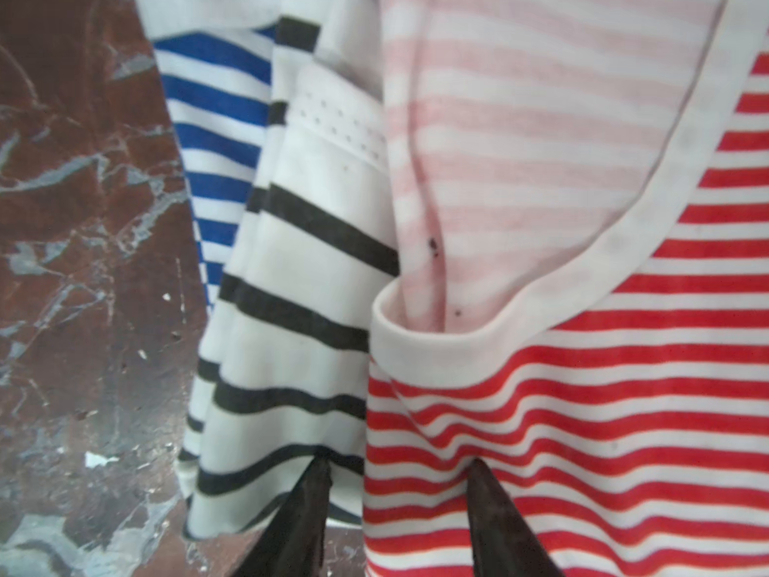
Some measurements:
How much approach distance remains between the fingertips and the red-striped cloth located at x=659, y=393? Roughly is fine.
7 mm.
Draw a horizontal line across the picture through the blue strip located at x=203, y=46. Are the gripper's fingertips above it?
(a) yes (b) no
(b) no
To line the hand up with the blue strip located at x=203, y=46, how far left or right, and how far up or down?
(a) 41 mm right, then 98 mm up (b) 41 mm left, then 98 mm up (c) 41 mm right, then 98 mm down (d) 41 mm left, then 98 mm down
(b) 41 mm left, then 98 mm up
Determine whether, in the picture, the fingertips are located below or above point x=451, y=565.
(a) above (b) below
(a) above
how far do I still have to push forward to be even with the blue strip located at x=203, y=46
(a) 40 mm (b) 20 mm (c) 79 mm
(b) 20 mm
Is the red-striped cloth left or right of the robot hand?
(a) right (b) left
(a) right
